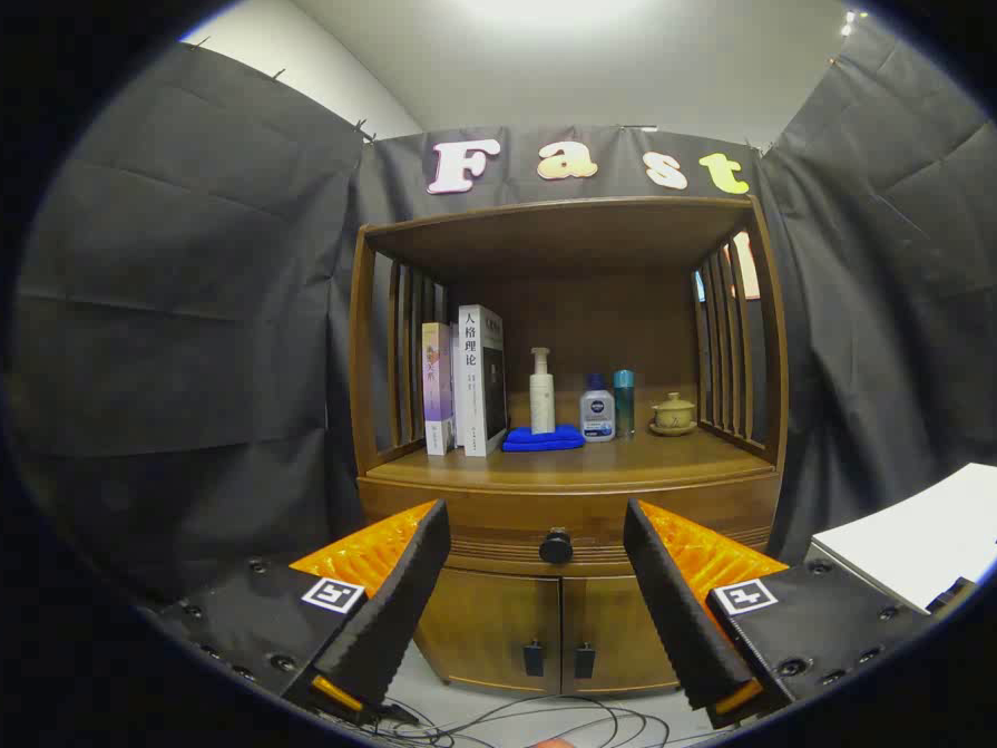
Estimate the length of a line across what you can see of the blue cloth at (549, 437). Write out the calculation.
Physical size ≈ 12.8 cm
Opposite edges: (504, 440), (582, 436)
Size in the image = √((582 − 504)² + (440 − 436)²) = 78 px
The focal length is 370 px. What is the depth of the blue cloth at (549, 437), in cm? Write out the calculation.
Distance = focal length × physical size ÷ size in the image = 370 × 12.8 ÷ 78 = 60.7 cm
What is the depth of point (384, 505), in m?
0.40
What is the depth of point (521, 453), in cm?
56.3
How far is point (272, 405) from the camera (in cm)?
75.0
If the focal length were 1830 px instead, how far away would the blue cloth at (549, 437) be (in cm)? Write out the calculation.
Distance = focal length × physical size ÷ size in the image = 1830 × 12.8 ÷ 78 = 300.3 cm
